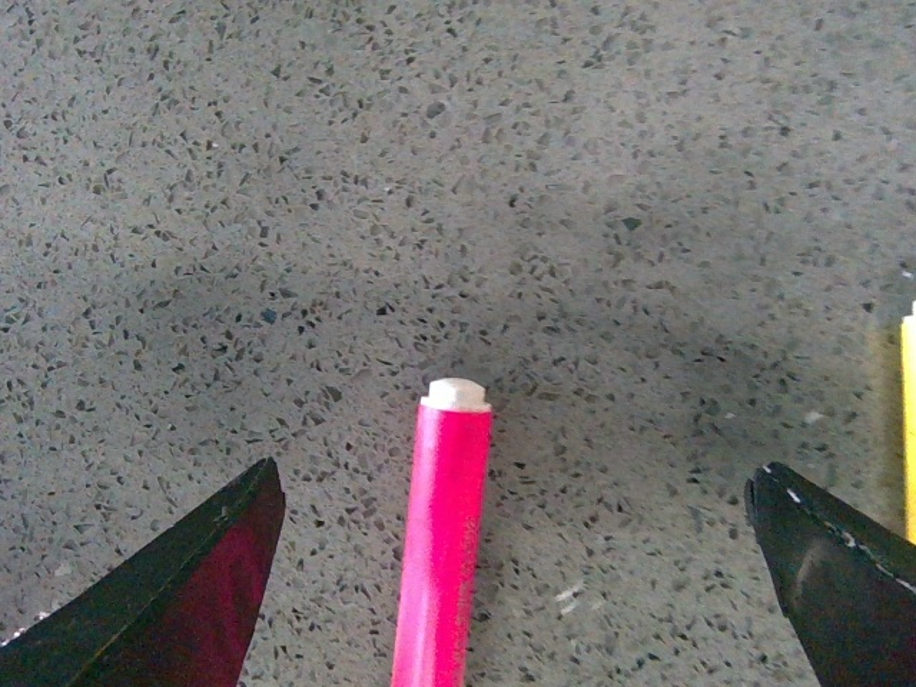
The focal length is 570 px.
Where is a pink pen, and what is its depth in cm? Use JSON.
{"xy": [452, 415], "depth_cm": 11.9}
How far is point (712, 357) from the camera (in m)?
0.124
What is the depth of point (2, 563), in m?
0.141
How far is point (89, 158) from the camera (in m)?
0.140
